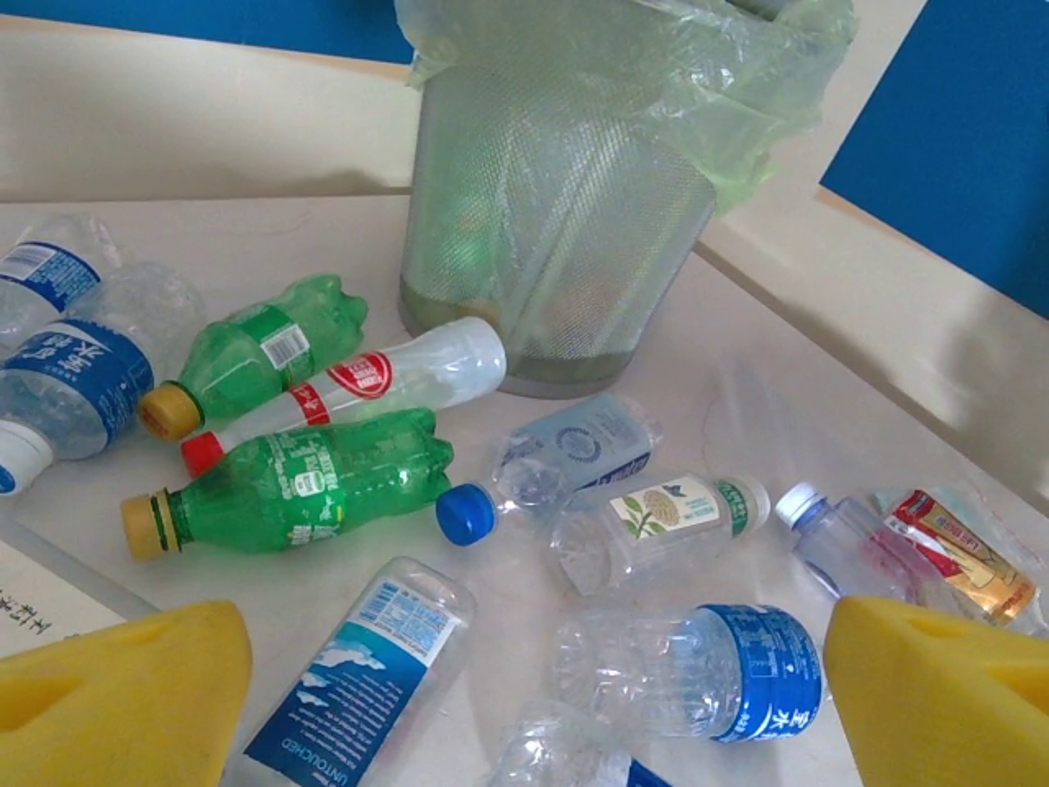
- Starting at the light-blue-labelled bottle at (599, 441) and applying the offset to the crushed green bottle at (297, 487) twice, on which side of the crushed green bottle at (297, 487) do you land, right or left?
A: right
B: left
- B: left
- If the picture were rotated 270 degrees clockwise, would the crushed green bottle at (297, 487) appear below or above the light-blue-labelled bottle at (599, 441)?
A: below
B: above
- A: below
